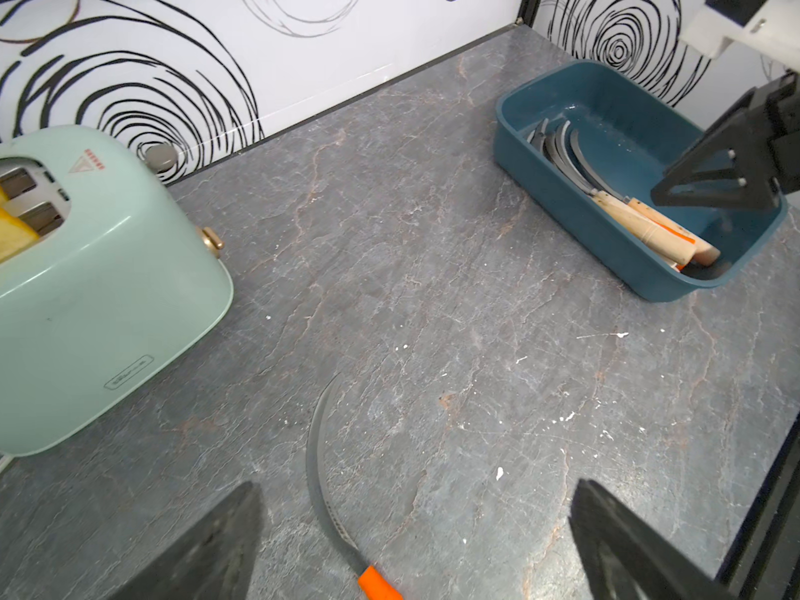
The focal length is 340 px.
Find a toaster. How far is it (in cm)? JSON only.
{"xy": [64, 326], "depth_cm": 23.4}
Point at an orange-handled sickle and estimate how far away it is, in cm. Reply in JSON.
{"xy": [367, 573], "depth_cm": 28.0}
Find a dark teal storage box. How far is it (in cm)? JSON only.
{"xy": [634, 134], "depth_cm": 53.9}
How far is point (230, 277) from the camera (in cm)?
39.6
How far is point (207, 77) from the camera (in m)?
0.435
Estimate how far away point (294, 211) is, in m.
0.445
